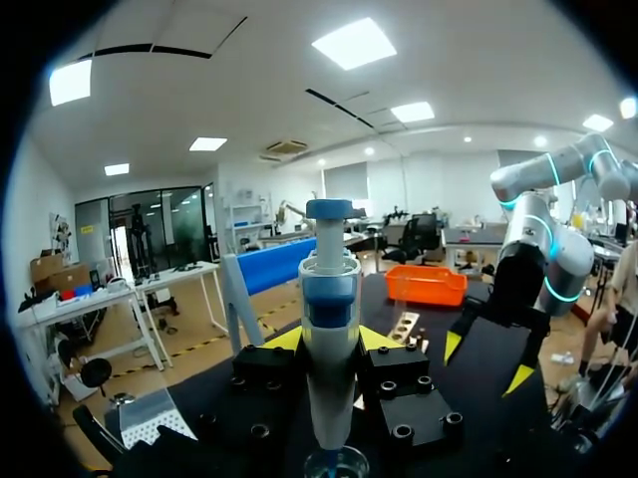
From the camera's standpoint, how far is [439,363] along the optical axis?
35.8 centimetres

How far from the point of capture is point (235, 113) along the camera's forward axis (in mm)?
2283

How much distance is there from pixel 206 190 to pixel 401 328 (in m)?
6.23

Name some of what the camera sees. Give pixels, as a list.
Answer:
- pipette [329, 300]

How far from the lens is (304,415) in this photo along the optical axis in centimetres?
27.4

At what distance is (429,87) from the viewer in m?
1.85

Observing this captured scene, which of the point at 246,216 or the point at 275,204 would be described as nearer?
the point at 246,216

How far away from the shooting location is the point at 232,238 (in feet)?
14.34

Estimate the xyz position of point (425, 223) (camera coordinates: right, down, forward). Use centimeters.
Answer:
(161.4, -41.9, 328.9)

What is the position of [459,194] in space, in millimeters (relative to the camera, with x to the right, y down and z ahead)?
(3189, -1323, 4380)

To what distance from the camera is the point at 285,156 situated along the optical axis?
4.93 meters

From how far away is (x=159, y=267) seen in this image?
4.11 m

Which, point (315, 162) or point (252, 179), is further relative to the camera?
point (315, 162)

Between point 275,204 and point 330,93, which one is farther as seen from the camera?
point 275,204

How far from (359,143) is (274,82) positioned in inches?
103.51

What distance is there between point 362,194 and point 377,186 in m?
0.50

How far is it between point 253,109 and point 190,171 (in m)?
3.37

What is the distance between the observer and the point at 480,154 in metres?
3.84
